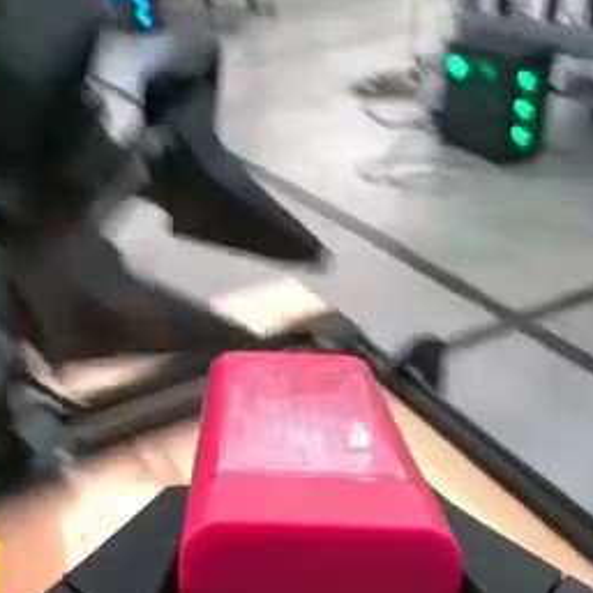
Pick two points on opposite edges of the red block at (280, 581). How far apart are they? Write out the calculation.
Real size ≈ 2.8 cm
Edge pixels: (181, 581), (460, 581)
Size in pixels = 460 - 181 = 279 px
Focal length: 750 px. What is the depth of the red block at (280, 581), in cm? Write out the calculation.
Distance from the camera = focal length × real size / size in pixels = 750 × 2.8 / 279 = 7.5 cm
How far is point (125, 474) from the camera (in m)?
0.659
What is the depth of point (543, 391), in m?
2.060
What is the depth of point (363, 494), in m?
0.078
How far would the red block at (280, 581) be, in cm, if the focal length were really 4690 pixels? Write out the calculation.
Distance from the camera = focal length × real size / size in pixels = 4690 × 2.8 / 279 = 47.1 cm
